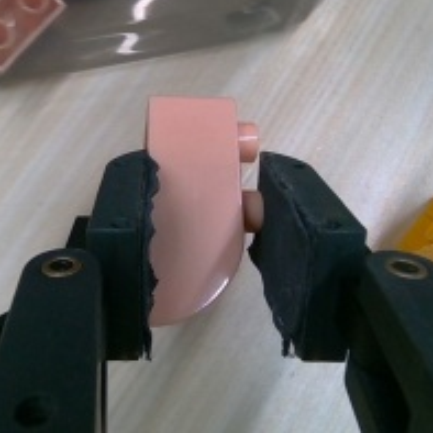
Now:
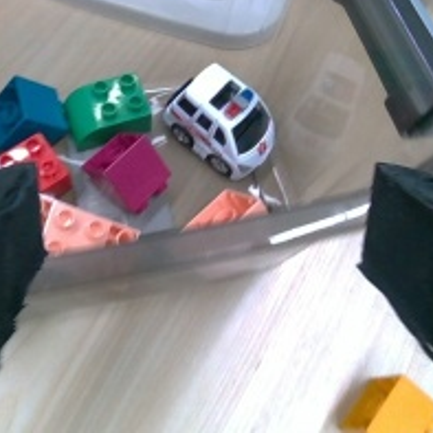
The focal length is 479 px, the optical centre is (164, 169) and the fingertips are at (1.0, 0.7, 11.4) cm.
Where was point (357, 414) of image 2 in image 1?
[416, 236]
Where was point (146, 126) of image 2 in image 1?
out of view
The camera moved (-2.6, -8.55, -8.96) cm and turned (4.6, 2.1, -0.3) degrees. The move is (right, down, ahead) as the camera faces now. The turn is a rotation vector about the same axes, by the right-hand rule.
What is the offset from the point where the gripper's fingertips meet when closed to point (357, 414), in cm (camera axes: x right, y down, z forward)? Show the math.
In image 1: (416, 236)
Lens distortion: small
With the camera's turn undone = (416, 236) rotated by (-4.6, -2.1, 0.3) degrees = (397, 275)
Shift in y = 275 - 414 = -139 px
Pixels from centre = 275 - 169 = 106 px
Depth = (focal length * move down - pixels from centre * move ahead) / shift = (479 * (-8.55) - 106 * (-8.96)) / (-139) = (-4095.45 - (-949.76)) / (-139) = -3145.69 / (-139) = 22.6 cm
Right of the camera: about 9.3 cm
Down from the camera: about 11.6 cm
Offset = (right, down, depth) - fingertips = (9.3, 11.6, 22.6) - (1.0, 0.7, 11.4) = (8.3, 10.9, 11.2) cm
If I closed now, would that point be between the fingertips? no
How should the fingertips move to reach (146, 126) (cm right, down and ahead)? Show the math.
In image 1: out of view, so can't triangulate
Depth: about 28.4 cm
Right of the camera = (x - centre x) * depth / focal length = (146 - 164) * 28.4 / 479 = -1.1 cm
Down from the camera = (y - centre y) * depth / focal length = (126 - 169) * 28.4 / 479 = -2.5 cm
Offset = (right, down, depth) - fingertips = (-1.1, -2.5, 28.4) - (1.0, 0.7, 11.4) = (-2.1, -3.2, 17.0) cm
If I closed now, would that point be between the fingertips? no
